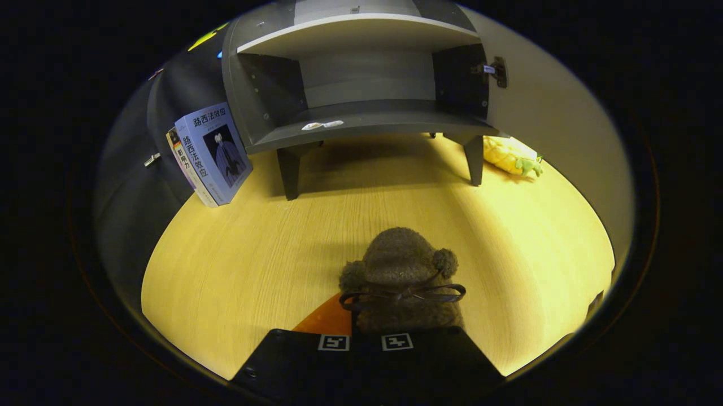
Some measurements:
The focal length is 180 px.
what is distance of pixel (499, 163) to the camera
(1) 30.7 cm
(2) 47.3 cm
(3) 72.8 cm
(1) 30.7 cm
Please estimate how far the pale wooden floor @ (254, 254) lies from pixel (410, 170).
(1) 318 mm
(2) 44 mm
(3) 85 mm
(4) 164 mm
(1) 318 mm
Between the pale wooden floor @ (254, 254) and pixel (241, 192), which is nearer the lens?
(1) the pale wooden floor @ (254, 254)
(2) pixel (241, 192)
(1) the pale wooden floor @ (254, 254)
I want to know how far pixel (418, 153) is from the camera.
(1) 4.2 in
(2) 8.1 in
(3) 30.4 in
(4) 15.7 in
(4) 15.7 in
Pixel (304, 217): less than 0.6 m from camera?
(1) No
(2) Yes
(2) Yes
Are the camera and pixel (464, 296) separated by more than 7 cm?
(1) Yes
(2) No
(1) Yes
